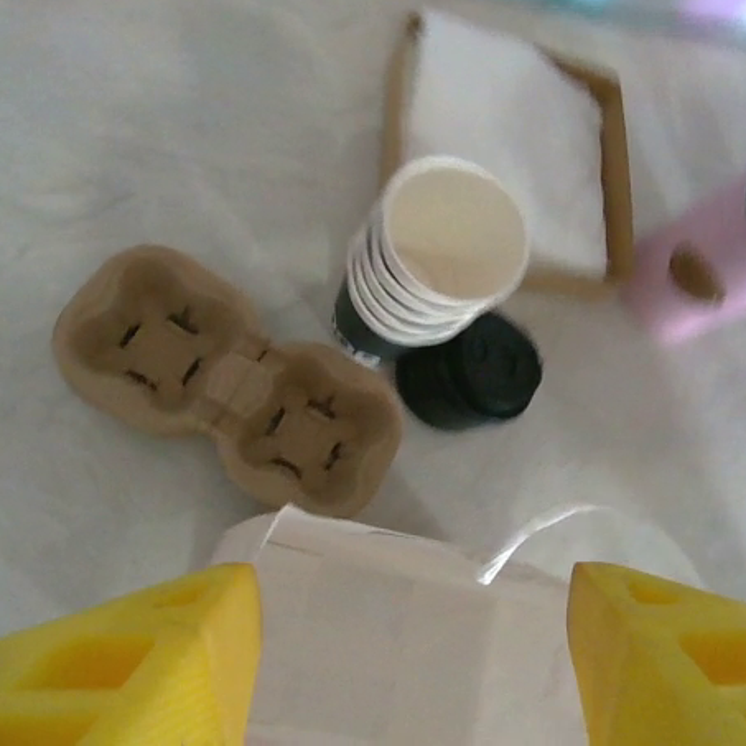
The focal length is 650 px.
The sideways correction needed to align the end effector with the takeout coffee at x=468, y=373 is 0.041 meters right.
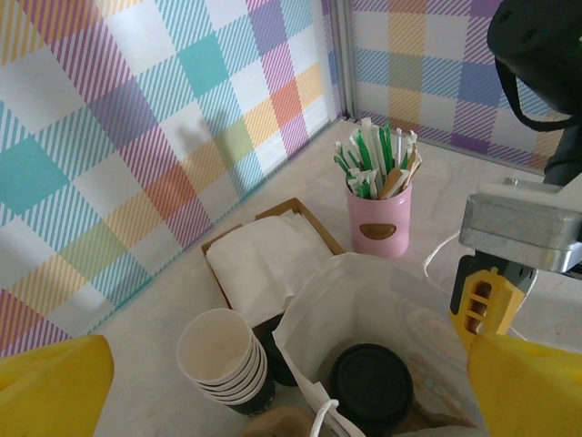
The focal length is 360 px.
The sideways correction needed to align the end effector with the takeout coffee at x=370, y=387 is 0.088 meters right.
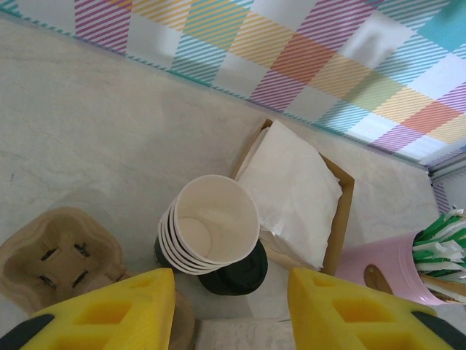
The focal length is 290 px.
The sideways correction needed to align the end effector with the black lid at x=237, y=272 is 0.010 meters right.
